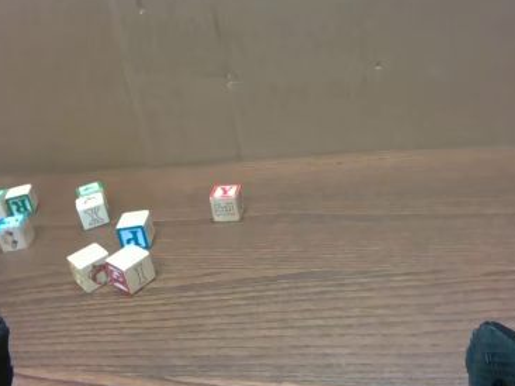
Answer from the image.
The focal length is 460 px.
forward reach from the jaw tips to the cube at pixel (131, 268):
27 cm.
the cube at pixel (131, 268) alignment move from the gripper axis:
11 cm left, 18 cm down.
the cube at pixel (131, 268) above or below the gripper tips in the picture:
Above.
